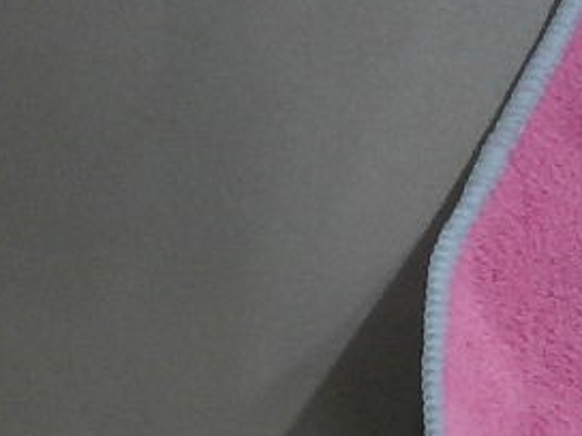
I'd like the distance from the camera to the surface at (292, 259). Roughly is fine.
0.21 m

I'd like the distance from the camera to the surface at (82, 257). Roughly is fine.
0.20 m

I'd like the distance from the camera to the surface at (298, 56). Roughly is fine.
0.22 m

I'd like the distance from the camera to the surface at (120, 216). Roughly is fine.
0.20 m

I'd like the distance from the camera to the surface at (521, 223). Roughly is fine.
0.23 m

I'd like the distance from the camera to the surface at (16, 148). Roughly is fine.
0.20 m

